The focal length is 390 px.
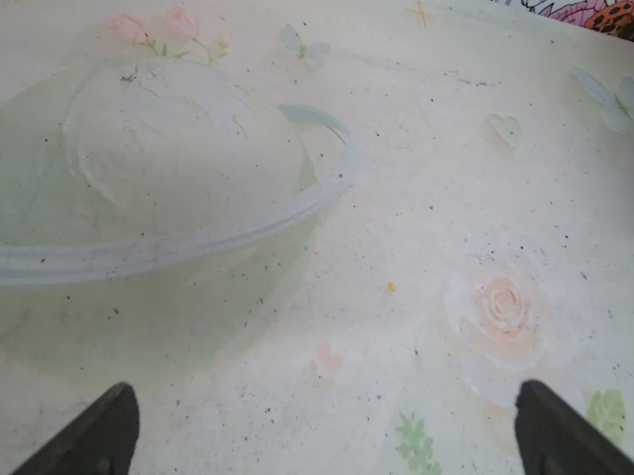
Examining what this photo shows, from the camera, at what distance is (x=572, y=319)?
29.1 cm

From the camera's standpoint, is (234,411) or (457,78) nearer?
(234,411)

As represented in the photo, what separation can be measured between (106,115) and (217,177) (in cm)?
7.6

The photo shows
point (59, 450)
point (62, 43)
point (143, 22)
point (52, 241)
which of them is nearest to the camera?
point (59, 450)

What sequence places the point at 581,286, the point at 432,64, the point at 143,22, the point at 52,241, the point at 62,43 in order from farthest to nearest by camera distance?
1. the point at 432,64
2. the point at 581,286
3. the point at 143,22
4. the point at 62,43
5. the point at 52,241

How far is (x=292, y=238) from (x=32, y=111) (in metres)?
0.168

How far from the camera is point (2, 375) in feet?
0.614

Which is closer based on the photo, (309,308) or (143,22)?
(309,308)

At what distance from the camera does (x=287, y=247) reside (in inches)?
9.67

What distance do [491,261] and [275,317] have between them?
0.166 meters

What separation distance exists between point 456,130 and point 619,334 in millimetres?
192

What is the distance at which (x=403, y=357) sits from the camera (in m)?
0.244

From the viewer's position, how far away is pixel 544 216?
31.9cm

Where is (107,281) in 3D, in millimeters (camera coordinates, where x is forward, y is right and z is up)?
(211, -109, -20)

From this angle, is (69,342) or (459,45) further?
(459,45)

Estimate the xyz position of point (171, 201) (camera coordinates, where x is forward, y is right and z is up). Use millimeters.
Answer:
(234, -86, 21)

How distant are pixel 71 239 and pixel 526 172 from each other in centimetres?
33.9

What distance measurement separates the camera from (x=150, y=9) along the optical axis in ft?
0.900

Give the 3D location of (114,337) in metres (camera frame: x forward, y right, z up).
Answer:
(0.204, -0.100, -0.045)

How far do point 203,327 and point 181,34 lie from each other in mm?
197

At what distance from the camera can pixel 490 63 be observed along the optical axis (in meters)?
0.371

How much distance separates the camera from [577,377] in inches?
10.86

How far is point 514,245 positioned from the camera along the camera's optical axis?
299mm
